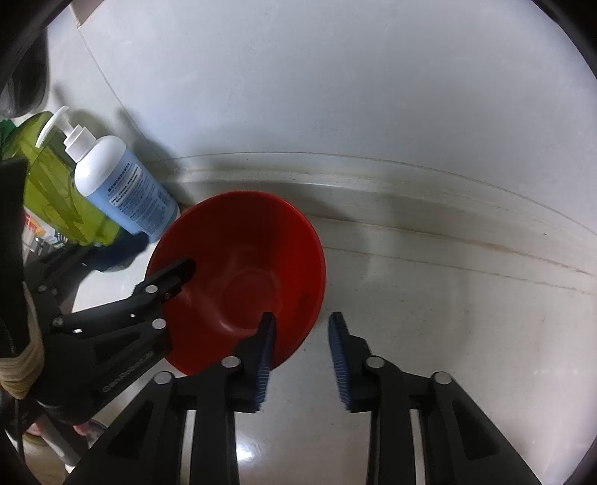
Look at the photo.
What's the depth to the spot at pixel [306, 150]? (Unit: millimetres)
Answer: 159 millimetres
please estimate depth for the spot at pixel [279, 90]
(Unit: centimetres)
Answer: 11.4 centimetres
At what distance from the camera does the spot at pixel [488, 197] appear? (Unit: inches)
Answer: 5.4 inches
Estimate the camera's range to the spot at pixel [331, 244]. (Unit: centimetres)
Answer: 19.7 centimetres
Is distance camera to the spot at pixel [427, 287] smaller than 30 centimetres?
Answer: Yes
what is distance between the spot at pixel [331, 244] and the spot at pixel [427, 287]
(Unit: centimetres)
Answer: 9.0 centimetres
